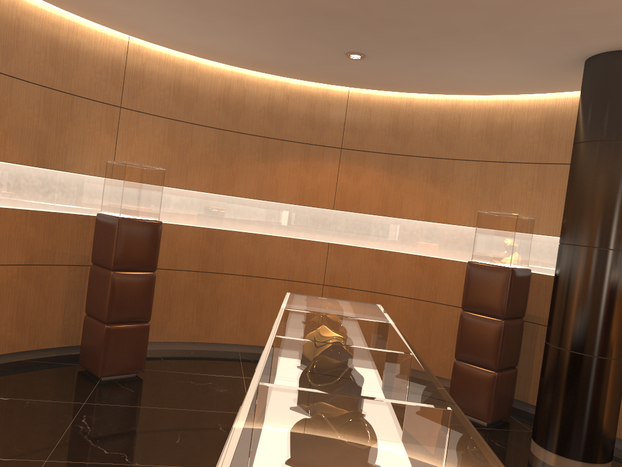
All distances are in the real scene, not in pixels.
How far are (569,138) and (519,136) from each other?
0.51 meters

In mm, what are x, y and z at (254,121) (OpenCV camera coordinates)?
(-669, -1321, 6350)

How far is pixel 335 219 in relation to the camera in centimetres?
653

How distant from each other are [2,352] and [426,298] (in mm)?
4394

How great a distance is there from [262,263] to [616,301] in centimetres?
374

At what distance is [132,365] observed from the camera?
5059mm

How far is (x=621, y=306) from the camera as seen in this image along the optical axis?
13.7 ft

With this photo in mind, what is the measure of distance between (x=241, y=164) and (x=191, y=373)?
2.43 metres

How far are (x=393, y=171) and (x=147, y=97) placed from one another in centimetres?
290

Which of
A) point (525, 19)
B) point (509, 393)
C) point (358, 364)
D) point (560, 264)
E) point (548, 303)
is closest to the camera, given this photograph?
point (358, 364)

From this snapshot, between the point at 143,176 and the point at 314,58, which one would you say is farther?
the point at 314,58

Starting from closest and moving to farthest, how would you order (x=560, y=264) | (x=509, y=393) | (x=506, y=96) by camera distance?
(x=560, y=264) → (x=509, y=393) → (x=506, y=96)

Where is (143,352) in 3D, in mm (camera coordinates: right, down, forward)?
(-1594, 1137, 5131)

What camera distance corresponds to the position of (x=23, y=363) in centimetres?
508

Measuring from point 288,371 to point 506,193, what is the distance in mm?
4831

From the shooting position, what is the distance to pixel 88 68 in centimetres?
530

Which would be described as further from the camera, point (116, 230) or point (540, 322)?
point (540, 322)

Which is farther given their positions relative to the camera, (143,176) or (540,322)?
(540,322)

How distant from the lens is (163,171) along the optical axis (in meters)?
5.12

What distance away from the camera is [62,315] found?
539 cm

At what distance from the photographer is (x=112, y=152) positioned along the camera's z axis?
18.3 ft

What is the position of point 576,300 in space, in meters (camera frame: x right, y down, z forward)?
(2.10, 0.53, 4.26)

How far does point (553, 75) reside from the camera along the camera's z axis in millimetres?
4992
